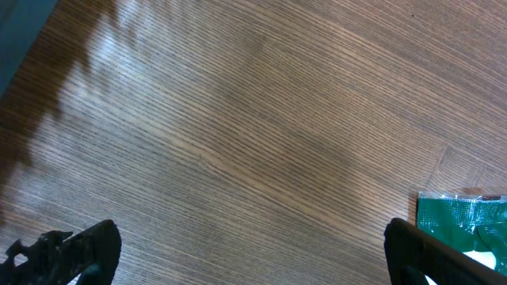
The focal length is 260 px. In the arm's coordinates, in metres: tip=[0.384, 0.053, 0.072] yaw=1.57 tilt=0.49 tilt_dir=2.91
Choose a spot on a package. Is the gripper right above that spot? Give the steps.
Package: at (463, 218)
Going straight down, the gripper lands at: (237, 193)
Gap right in the image ≈ 0.179 m
Gap up in the image ≈ -0.023 m
Image right, in the arm's axes = (cos(yaw), sin(yaw)) = (cos(1.57), sin(1.57)) = (0.001, 1.000)
Image up, in the arm's axes = (-sin(yaw), cos(yaw)) = (-1.000, 0.001)
Move = gap right * image right + gap up * image up = 0.179 * (0.001, 1.000) + (-0.023) * (-1.000, 0.001) = (0.023, 0.179) m
Target = tip + move = (0.384, 0.053) + (0.023, 0.179) = (0.407, 0.232) m
Length of the move = sqrt(0.023^2 + 0.179^2) = 0.180 m
Lined up (within 0.02 m)? 0.180 >= 0.02, so no
